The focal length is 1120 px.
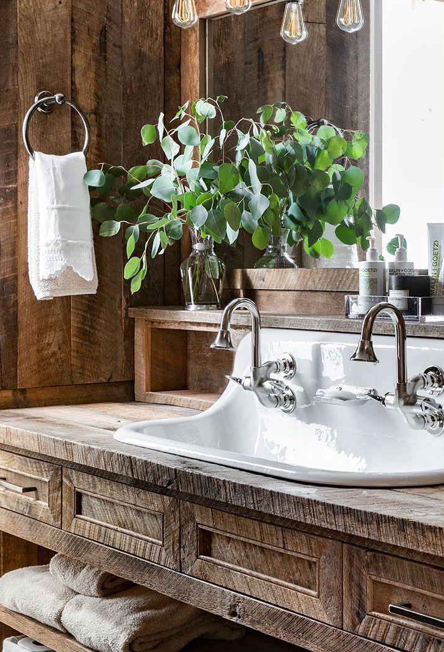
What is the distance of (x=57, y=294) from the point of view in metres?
2.51

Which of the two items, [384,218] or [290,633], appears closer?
[290,633]

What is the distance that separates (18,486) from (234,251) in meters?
0.73

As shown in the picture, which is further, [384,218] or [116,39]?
[116,39]

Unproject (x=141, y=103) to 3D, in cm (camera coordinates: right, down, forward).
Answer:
(-19, -54, 271)

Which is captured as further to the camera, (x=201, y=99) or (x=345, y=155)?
(x=201, y=99)

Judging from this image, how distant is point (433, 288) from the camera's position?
200cm

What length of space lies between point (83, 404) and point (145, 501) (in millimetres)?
840

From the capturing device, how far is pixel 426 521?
1329 mm

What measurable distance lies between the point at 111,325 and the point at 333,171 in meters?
0.73

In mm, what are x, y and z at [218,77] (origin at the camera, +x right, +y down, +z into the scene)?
(-9, -587, 2636)

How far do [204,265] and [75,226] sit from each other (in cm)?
30

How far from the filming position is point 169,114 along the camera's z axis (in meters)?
2.77

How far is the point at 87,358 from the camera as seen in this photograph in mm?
2668

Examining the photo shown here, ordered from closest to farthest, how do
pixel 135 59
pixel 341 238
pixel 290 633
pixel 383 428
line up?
1. pixel 290 633
2. pixel 383 428
3. pixel 341 238
4. pixel 135 59

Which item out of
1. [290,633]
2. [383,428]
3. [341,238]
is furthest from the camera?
[341,238]

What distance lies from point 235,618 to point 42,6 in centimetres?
153

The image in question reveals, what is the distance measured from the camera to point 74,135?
2611 millimetres

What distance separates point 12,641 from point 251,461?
3.47ft

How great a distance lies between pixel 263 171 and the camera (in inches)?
93.0

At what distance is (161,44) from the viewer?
8.99 ft

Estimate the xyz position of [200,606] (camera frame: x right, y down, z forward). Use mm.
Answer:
(-33, 434, 1735)

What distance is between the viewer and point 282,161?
2.35m
